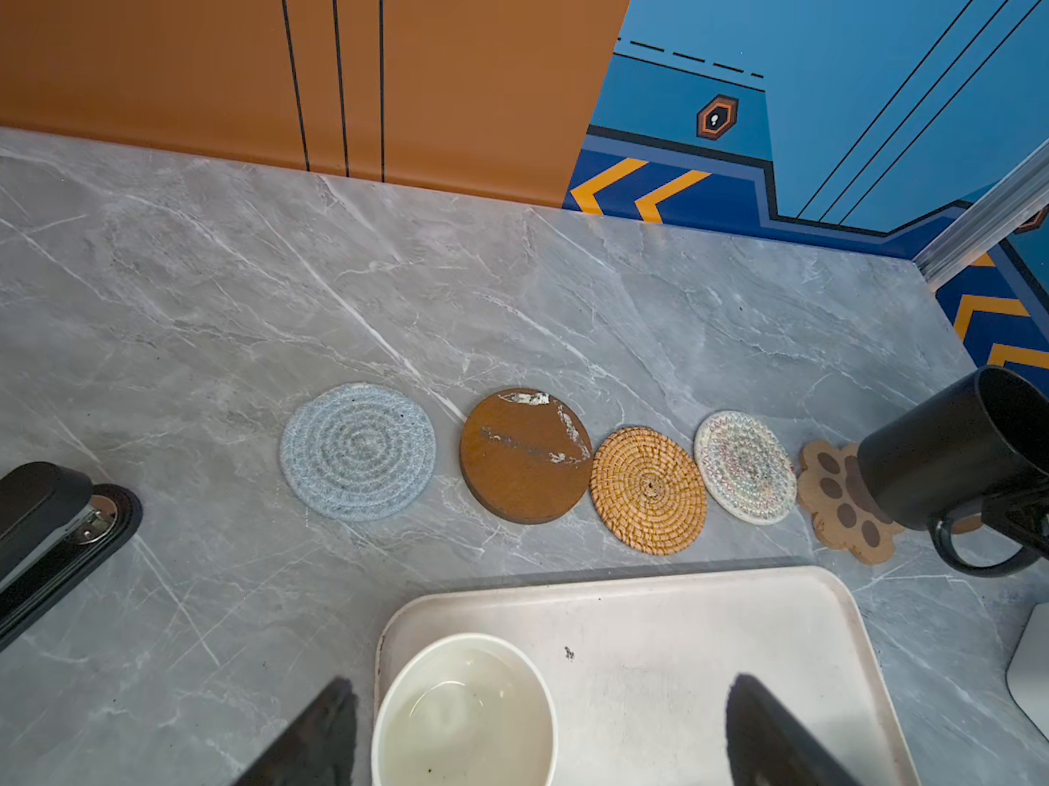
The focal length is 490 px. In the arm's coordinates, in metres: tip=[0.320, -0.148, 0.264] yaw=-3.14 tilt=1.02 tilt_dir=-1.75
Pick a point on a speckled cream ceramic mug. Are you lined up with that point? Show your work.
Speckled cream ceramic mug: pixel (467, 715)
Where the gripper would land if it went straight down: (425, 727)
Error right in the image ≈ 0.025 m
Error up in the image ≈ 0.006 m
Image right, in the arm's axes = (cos(yaw), sin(yaw)) = (cos(-3.14), sin(-3.14)) = (-1.000, -0.002)
Image up, in the arm's axes = (-sin(yaw), cos(yaw)) = (0.002, -1.000)
Move = error right × image right + error up × image up = 0.025 × (-1.000, -0.002) + 0.006 × (0.002, -1.000) = (-0.025, -0.006) m
Goal = tip + move = (0.320, -0.148) + (-0.025, -0.006) = (0.295, -0.154) m
Length of the move = √((-0.025)² + (-0.006)²) = 0.026 m
Lined up (within 0.02 m)? 0.026 ≥ 0.02, so no
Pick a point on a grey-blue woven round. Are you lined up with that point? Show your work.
Grey-blue woven round: pixel (360, 437)
Where the gripper would land if it went straight down: (425, 727)
Error right in the image ≈ -0.069 m
Error up in the image ≈ 0.178 m
Image right, in the arm's axes = (cos(yaw), sin(yaw)) = (cos(-3.14), sin(-3.14)) = (-1.000, -0.002)
Image up, in the arm's axes = (-sin(yaw), cos(yaw)) = (0.002, -1.000)
Move = error right × image right + error up × image up = -0.069 × (-1.000, -0.002) + 0.178 × (0.002, -1.000) = (0.069, -0.178) m
Goal = tip + move = (0.320, -0.148) + (0.069, -0.178) = (0.389, -0.326) m
Length of the move = √(0.069² + (-0.178)²) = 0.191 m
Lined up (within 0.02 m)? 0.191 ≥ 0.02, so no
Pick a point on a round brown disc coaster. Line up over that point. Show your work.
Round brown disc coaster: pixel (525, 443)
Where the gripper would land if it went straight down: (425, 727)
Error right in the image ≈ 0.056 m
Error up in the image ≈ 0.187 m
Image right, in the arm's axes = (cos(yaw), sin(yaw)) = (cos(-3.14), sin(-3.14)) = (-1.000, -0.002)
Image up, in the arm's axes = (-sin(yaw), cos(yaw)) = (0.002, -1.000)
Move = error right × image right + error up × image up = 0.056 × (-1.000, -0.002) + 0.187 × (0.002, -1.000) = (-0.056, -0.187) m
Goal = tip + move = (0.320, -0.148) + (-0.056, -0.187) = (0.264, -0.335) m
Length of the move = √((-0.056)² + (-0.187)²) = 0.195 m
Lined up to begin with (within 0.02 m)? 0.195 ≥ 0.02, so no
